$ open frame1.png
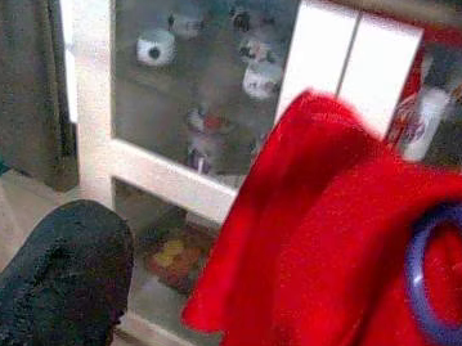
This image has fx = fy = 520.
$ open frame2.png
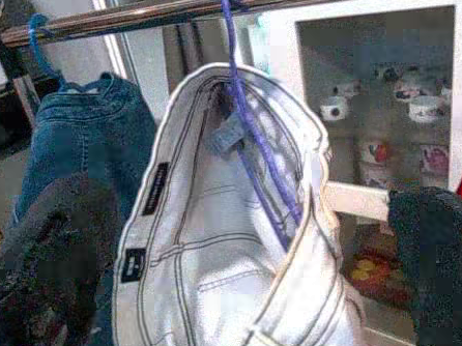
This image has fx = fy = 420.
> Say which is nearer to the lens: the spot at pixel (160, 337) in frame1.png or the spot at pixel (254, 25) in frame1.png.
the spot at pixel (254, 25) in frame1.png
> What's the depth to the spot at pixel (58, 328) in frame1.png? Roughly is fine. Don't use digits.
seventy-one millimetres
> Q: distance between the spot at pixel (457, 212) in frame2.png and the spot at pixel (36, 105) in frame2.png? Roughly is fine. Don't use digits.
four hundred seventy-three millimetres
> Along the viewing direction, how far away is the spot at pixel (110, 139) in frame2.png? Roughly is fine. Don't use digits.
four hundred forty-seven millimetres
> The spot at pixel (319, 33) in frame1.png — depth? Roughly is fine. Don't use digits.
five hundred twenty-nine millimetres
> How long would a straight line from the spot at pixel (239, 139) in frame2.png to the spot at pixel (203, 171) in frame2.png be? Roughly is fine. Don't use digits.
forty-nine millimetres
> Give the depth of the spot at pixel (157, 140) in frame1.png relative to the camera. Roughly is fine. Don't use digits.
eight hundred twenty-one millimetres
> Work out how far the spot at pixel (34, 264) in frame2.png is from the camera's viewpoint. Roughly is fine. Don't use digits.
sixty-seven millimetres
